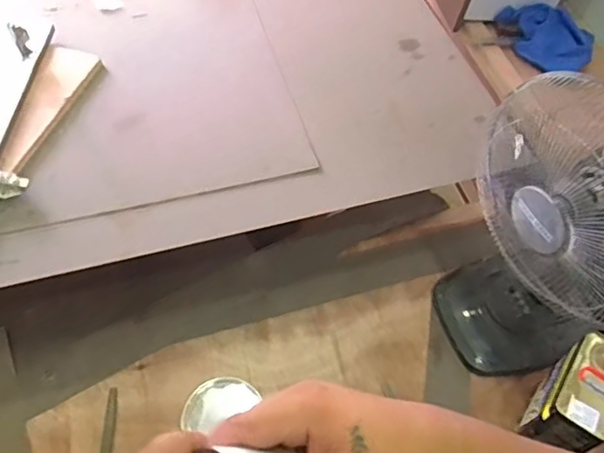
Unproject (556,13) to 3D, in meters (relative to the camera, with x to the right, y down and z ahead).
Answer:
(0.677, -0.567, 1.502)

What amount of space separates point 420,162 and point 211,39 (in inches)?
21.76

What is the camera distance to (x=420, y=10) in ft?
4.429

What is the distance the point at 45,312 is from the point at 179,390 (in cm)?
31.1

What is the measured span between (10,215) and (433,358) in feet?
2.671

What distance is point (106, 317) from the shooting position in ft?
3.901

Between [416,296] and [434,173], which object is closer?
[434,173]

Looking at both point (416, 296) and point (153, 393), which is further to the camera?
point (416, 296)

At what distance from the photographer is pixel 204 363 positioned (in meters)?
1.160

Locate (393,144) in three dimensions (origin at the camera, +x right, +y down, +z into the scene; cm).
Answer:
(18.3, -16.4, 115.2)

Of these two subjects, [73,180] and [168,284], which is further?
[168,284]

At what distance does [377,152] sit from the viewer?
1.135 meters

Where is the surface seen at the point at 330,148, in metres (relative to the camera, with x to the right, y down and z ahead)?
(0.056, -0.152, 1.121)

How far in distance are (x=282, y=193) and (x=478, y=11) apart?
35.72 inches

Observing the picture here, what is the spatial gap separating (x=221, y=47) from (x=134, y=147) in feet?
1.048

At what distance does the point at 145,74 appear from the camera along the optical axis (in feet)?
4.042

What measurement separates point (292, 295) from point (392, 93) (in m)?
0.473

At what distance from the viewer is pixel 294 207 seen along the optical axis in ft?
3.491

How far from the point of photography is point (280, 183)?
3.581 ft

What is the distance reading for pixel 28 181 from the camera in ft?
3.420

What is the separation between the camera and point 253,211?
1.072m
